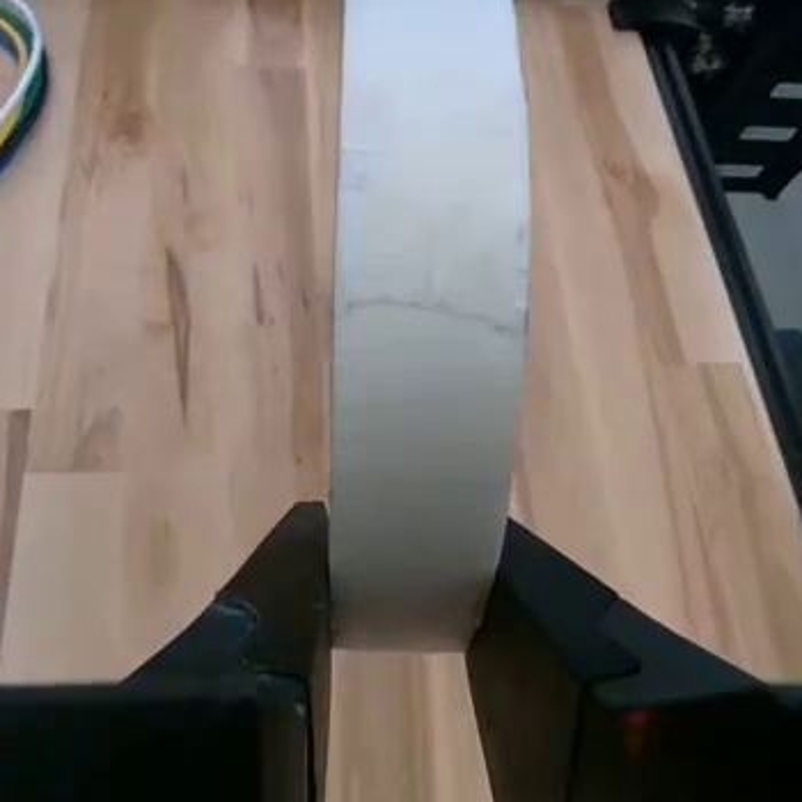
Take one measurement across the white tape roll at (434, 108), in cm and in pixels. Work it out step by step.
Actual size ≈ 1.8 cm
Edges: (335, 319), (525, 324)
Size in the image = sqrt((525 - 335)^2 + (324 - 319)^2) = 190 px
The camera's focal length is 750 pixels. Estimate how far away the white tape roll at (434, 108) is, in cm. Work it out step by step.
Distance = focal length * actual size / size in the image = 750 * 1.8 / 190 = 7.1 cm
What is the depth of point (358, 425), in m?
0.072
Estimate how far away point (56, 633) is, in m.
0.302
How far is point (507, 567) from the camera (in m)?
0.083
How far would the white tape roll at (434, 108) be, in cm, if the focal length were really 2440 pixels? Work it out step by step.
Distance = focal length * actual size / size in the image = 2440 * 1.8 / 190 = 23.1 cm
